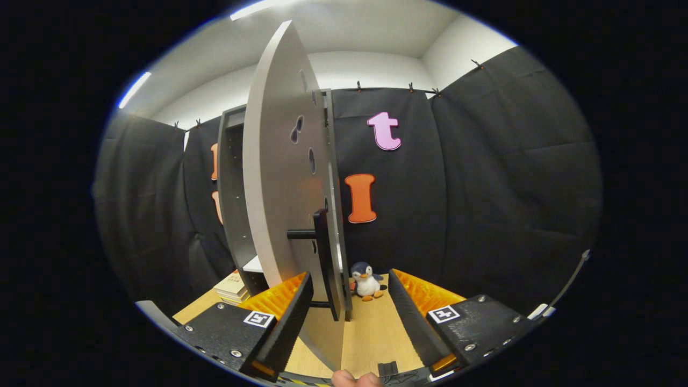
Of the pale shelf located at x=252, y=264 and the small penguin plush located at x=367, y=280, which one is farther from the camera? It's the small penguin plush.
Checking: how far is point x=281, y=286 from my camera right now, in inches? Depth: 4.4 inches.
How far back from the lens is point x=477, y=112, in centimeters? Roughly 63.3 centimeters from the viewpoint.
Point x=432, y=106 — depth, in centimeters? Looks like 89.9 centimeters.
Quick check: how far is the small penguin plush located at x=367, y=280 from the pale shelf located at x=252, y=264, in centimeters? roughly 47.9 centimeters
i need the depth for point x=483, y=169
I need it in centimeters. About 70.6 centimeters.
